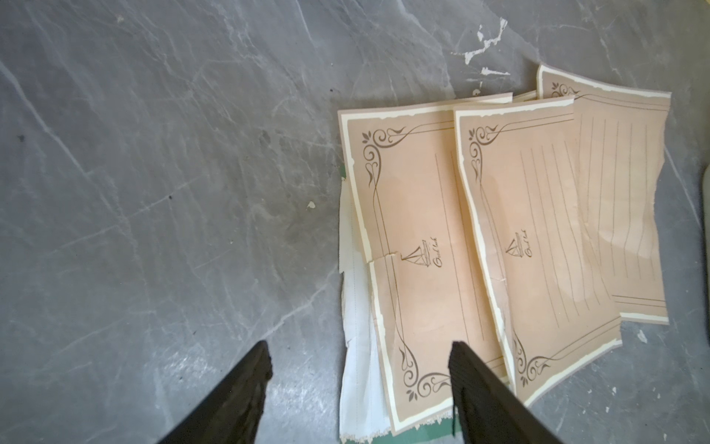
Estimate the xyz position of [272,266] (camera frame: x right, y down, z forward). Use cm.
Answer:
(-5.0, 2.9, 14.7)

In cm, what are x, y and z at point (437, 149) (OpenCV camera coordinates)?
(5.5, -4.2, 16.9)

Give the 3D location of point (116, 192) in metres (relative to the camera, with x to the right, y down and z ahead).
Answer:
(-0.125, -0.011, 0.128)

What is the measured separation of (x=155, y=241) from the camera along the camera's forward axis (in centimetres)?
13.2

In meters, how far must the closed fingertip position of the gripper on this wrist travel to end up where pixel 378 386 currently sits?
0.074

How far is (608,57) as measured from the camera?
0.808 ft

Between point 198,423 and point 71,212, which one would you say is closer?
point 198,423

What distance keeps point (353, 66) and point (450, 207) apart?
0.365 ft

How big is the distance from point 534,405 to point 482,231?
0.499 ft

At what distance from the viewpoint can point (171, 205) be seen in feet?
0.442

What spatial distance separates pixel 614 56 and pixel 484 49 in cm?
16.4

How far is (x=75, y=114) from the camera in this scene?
4.93 inches

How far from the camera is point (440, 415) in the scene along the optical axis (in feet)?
0.529

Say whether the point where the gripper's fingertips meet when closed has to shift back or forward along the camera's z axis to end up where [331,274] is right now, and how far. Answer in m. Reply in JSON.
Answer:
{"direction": "forward", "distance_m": 0.061}

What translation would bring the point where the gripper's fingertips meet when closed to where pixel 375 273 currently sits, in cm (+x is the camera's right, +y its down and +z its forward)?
(1.1, -1.7, 5.6)

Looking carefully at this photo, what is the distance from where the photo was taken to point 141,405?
126mm

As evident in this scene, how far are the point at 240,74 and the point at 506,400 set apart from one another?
7.27 inches

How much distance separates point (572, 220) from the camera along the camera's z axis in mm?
190

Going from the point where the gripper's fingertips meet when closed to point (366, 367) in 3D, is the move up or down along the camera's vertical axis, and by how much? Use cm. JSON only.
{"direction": "down", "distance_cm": 3.7}

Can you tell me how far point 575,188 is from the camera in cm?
19.3

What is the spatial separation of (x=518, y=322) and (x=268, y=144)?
0.638 feet

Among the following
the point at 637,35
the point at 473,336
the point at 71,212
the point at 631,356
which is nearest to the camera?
the point at 71,212

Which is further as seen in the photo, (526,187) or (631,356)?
(631,356)

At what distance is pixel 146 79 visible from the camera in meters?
0.134

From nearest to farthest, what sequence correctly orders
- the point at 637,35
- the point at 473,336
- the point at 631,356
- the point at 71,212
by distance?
the point at 71,212
the point at 473,336
the point at 631,356
the point at 637,35

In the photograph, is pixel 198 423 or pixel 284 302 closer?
pixel 198 423

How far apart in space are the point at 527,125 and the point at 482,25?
0.089 meters
